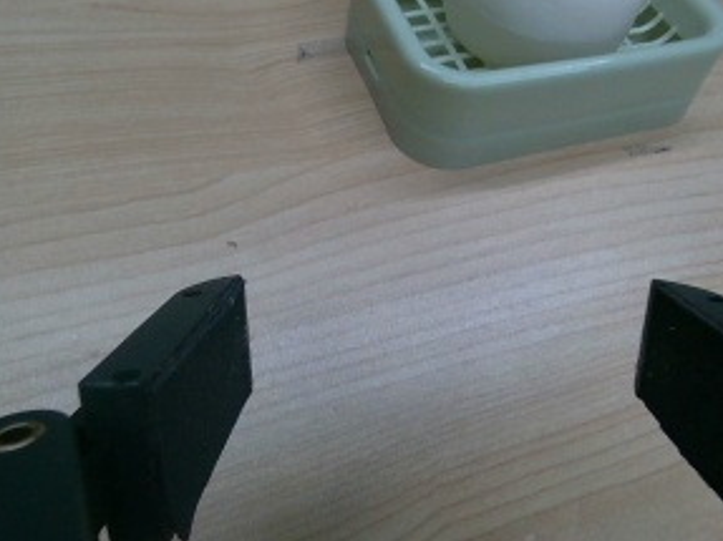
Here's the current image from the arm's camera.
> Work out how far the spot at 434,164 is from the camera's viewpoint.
Roughly 18.1 centimeters
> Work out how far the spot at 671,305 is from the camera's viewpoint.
Roughly 8.6 centimeters
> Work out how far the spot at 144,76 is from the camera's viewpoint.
Roughly 19.5 centimeters
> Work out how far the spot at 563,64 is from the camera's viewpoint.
Roughly 16.4 centimeters
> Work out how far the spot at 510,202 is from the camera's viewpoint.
Roughly 17.7 centimeters
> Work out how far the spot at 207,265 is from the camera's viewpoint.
Roughly 15.8 centimeters
